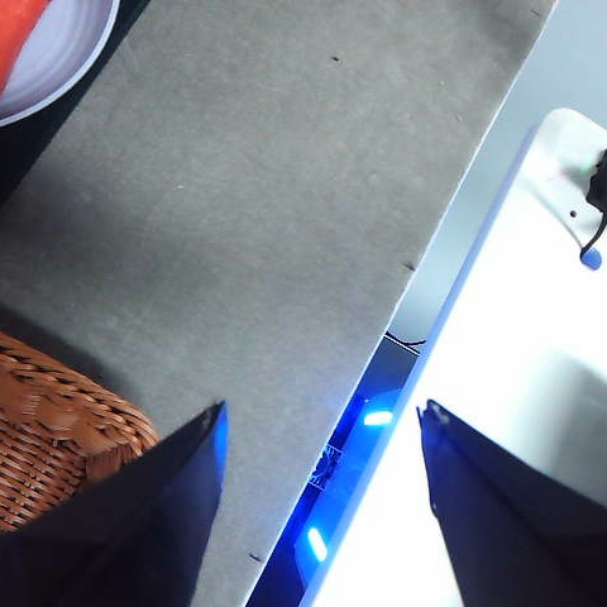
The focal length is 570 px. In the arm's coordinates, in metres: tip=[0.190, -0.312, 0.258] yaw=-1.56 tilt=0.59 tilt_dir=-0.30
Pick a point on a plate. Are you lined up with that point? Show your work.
Plate: pixel (72, 30)
Where the gripper would land: (250, 420)
Offset right in the picture ≈ -0.120 m
Offset up in the picture ≈ 0.251 m
Picture right, in the arm's axes = (cos(yaw), sin(yaw)) = (cos(-1.56), sin(-1.56)) = (0.011, -1.000)
Picture up, in the arm's axes = (-sin(yaw), cos(yaw)) = (1.000, 0.011)
Move = offset right × picture right + offset up × picture up = -0.120 × (0.011, -1.000) + 0.251 × (1.000, 0.011) = (0.250, 0.123) m
Goal = tip + move = (0.190, -0.312) + (0.250, 0.123) = (0.440, -0.189) m
Length of the move = √(0.250² + 0.123²) = 0.279 m
Lined up (within 0.02 m)? 0.279 ≥ 0.02, so no
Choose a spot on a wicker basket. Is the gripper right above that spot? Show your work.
Wicker basket: pixel (33, 430)
Where the gripper would land: (250, 420)
Offset right in the picture ≈ -0.125 m
Offset up in the picture ≈ -0.004 m
Picture right, in the arm's axes = (cos(yaw), sin(yaw)) = (cos(-1.56), sin(-1.56)) = (0.011, -1.000)
Picture up, in the arm's axes = (-sin(yaw), cos(yaw)) = (1.000, 0.011)
Move = offset right × picture right + offset up × picture up = -0.125 × (0.011, -1.000) + (-0.004) × (1.000, 0.011) = (-0.005, 0.125) m
Goal = tip + move = (0.190, -0.312) + (-0.005, 0.125) = (0.185, -0.187) m
Length of the move = √((-0.005)² + 0.125²) = 0.125 m
Lined up (within 0.02 m)? 0.125 ≥ 0.02, so no
